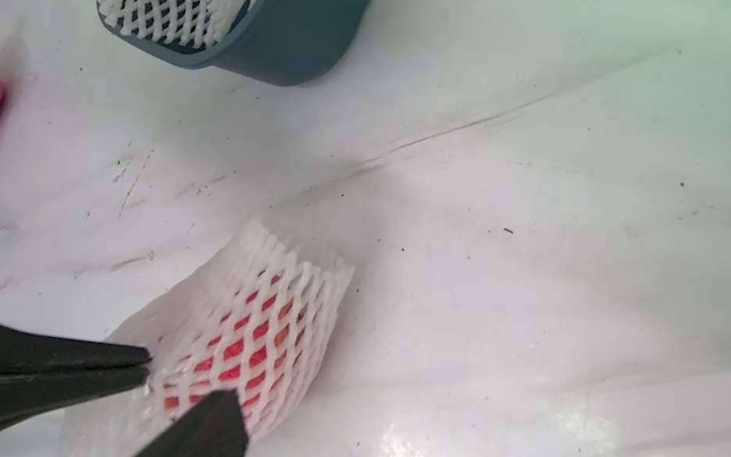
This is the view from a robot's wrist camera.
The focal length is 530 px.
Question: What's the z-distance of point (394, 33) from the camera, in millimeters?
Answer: 271 millimeters

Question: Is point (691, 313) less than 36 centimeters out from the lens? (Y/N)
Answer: Y

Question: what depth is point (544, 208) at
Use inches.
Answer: 8.1 inches

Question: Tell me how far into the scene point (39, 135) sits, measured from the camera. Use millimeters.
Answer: 506 millimeters

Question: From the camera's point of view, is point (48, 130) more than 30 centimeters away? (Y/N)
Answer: Y

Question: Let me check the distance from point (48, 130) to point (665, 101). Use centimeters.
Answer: 48.6 centimeters

